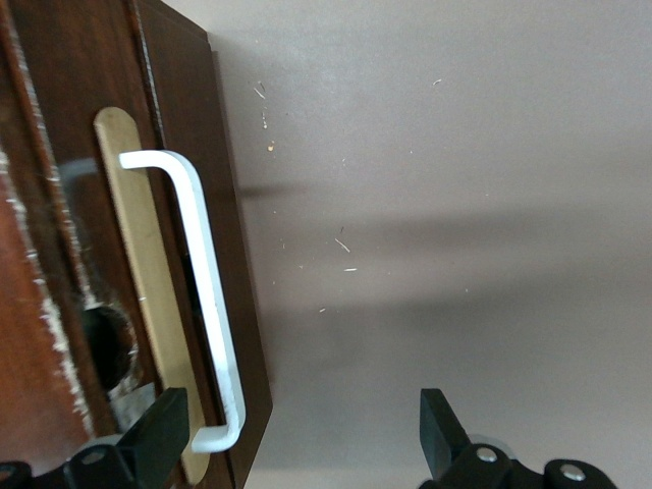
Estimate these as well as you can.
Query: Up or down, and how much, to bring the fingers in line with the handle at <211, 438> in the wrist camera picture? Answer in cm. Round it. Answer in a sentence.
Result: Offset is 4 cm down.
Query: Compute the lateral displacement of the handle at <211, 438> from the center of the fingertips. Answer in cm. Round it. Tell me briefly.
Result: From here, 5 cm left.
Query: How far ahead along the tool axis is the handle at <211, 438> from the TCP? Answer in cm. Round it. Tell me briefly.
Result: 4 cm along the approach axis.
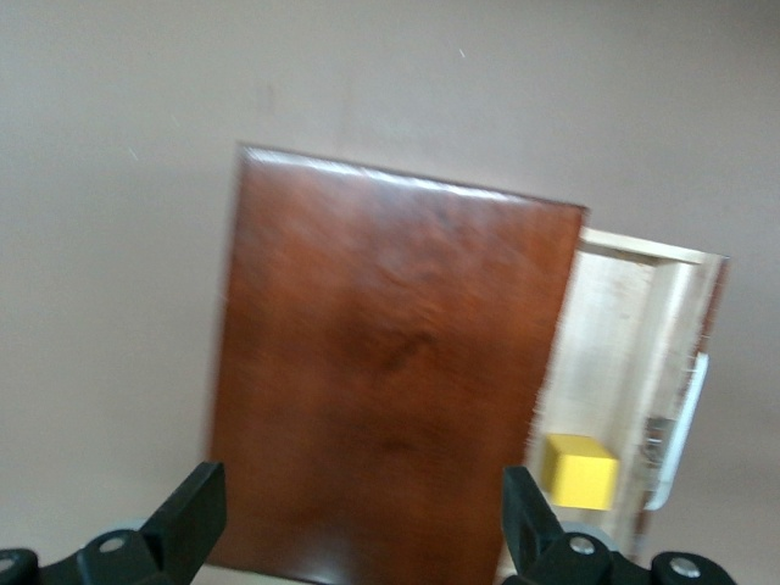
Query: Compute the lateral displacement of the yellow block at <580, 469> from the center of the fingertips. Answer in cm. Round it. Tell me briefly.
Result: From here, 17 cm right.
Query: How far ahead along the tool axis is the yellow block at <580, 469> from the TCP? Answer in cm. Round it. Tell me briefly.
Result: 24 cm along the approach axis.
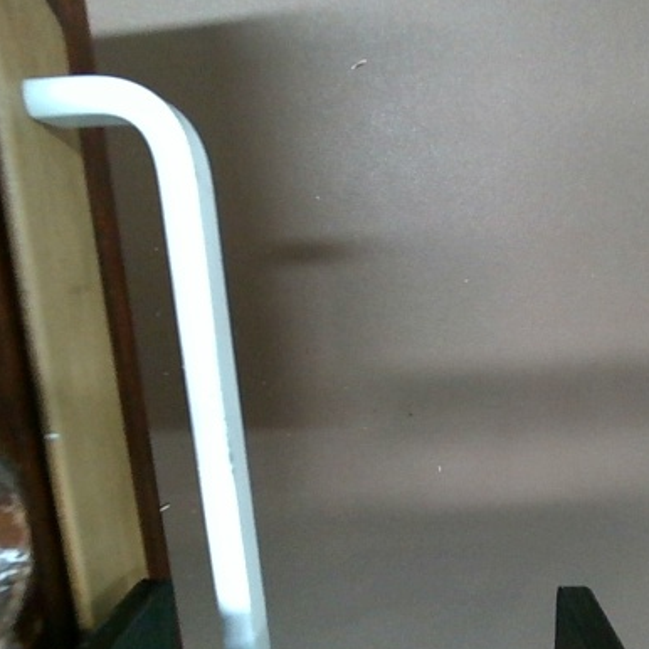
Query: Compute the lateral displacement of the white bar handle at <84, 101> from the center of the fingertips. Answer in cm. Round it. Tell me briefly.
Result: From here, 5 cm left.
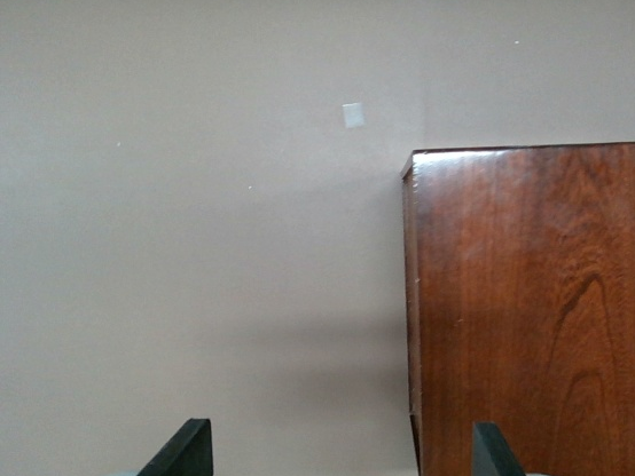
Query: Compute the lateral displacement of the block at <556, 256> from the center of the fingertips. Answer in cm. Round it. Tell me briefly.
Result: From here, 17 cm right.
